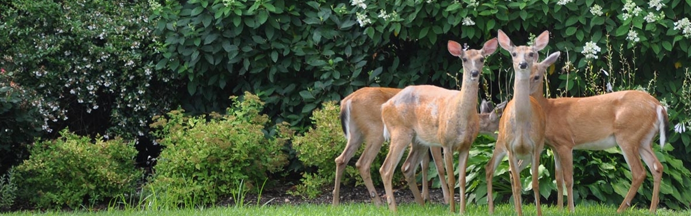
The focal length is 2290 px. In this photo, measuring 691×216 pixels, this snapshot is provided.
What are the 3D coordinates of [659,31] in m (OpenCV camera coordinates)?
(2.53, -0.61, 18.34)

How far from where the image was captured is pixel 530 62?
1491 cm

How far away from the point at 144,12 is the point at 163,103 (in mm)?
895

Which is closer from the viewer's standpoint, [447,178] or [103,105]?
[447,178]

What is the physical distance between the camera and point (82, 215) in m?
17.6

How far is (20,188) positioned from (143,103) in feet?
7.53

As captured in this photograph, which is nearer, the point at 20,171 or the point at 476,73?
the point at 476,73

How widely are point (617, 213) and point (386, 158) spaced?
2341mm

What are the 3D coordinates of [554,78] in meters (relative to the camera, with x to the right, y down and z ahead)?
(1.86, -0.26, 20.27)

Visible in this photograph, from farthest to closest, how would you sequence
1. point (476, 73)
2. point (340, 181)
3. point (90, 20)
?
point (90, 20), point (340, 181), point (476, 73)

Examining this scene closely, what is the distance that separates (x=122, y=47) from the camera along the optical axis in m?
21.1

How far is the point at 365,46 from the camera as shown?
2022 cm

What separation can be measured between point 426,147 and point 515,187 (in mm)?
2582

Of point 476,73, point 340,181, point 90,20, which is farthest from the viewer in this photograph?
point 90,20

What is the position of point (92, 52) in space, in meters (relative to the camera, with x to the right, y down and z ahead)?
(-2.31, -0.50, 20.94)

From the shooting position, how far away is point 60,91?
2123 centimetres

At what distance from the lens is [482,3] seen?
19127 mm

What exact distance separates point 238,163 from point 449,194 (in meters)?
2.79

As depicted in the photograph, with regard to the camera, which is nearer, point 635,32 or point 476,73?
point 476,73

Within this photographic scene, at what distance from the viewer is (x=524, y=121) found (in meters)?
15.2

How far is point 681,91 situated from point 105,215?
4.84 meters

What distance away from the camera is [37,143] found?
19.6 meters

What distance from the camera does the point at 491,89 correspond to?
20284 mm
